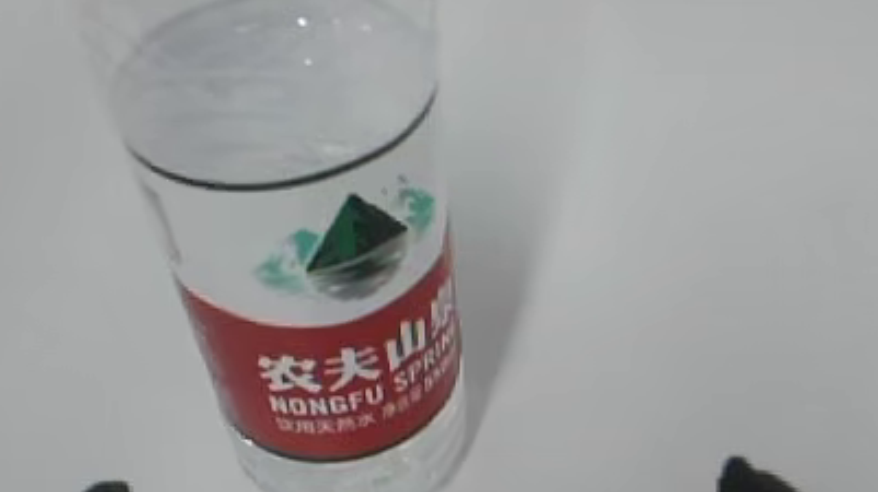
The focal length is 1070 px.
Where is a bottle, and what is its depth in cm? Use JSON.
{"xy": [294, 178], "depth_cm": 18.4}
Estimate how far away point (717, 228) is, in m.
0.346
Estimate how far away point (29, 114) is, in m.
0.418
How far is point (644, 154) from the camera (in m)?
0.374
